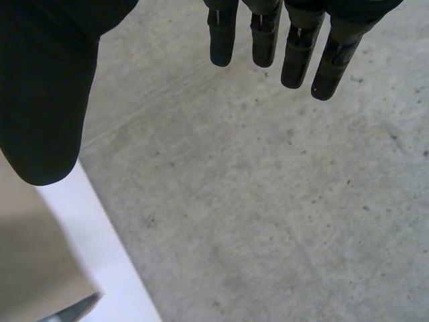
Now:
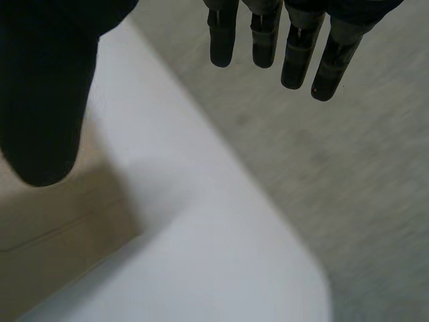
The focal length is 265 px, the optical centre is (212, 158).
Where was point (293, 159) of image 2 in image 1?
[204, 281]
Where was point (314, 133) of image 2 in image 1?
[231, 252]
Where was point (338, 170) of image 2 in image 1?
[255, 300]
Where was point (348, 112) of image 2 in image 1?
[269, 232]
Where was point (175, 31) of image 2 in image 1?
[91, 106]
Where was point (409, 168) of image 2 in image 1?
[329, 307]
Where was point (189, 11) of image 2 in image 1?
[112, 91]
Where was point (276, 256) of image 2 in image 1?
out of view
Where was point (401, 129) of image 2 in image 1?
[321, 259]
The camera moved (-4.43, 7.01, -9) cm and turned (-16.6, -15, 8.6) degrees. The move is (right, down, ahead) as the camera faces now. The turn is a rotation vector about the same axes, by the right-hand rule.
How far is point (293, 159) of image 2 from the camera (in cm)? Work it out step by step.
Match in image 1: (204, 281)
Lens distortion: small
Corrected for the turn = (204, 281) rotated by (16.6, 15, -8.6) degrees = (285, 194)
Disparity in y = 194 − 159 = 35 px
Pixels from centre = 194 − 158 = 36 px
Depth = (focal length × move down − pixels from centre × move ahead) ÷ disparity = (265 × 7.01 − 36 × (-9)) ÷ 35 = (1857.65 − (-324)) ÷ 35 = 2181.65 ÷ 35 = 62.3 cm
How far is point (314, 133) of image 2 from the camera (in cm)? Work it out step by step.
Match in image 1: (231, 252)
Lens distortion: small
Corrected for the turn = (231, 252) rotated by (16.6, 15, -8.6) degrees = (309, 165)
Disparity in y = 165 − 133 = 32 px
Pixels from centre = 165 − 158 = 7 px
Depth = (focal length × move down − pixels from centre × move ahead) ÷ disparity = (265 × 7.01 − 7 × (-9)) ÷ 32 = (1857.65 − (-63)) ÷ 32 = 1920.65 ÷ 32 = 60.0 cm
